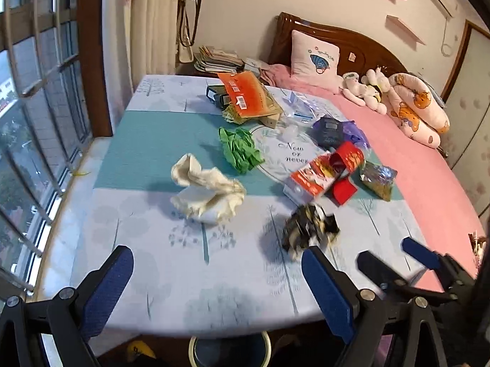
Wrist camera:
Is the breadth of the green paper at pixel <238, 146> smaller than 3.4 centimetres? No
